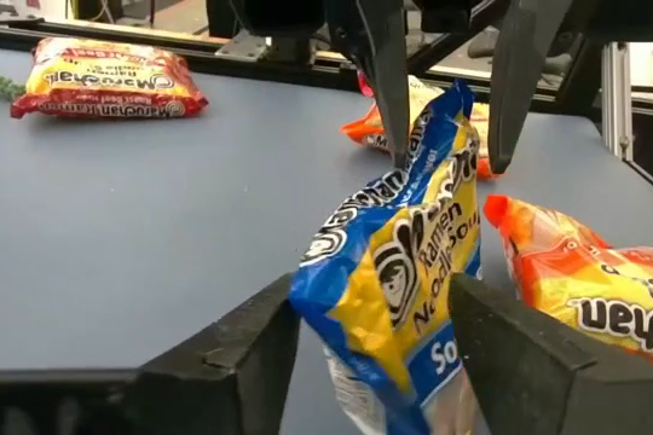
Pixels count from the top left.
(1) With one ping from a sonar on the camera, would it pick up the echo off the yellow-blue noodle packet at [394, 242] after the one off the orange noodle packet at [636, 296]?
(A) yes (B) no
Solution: B
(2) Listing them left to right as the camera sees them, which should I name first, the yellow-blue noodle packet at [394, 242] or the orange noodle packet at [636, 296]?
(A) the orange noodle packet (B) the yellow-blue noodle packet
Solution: B
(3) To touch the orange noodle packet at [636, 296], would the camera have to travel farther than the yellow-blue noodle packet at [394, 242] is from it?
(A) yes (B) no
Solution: A
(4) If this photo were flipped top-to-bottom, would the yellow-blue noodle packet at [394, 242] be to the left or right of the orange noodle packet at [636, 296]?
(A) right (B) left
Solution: B
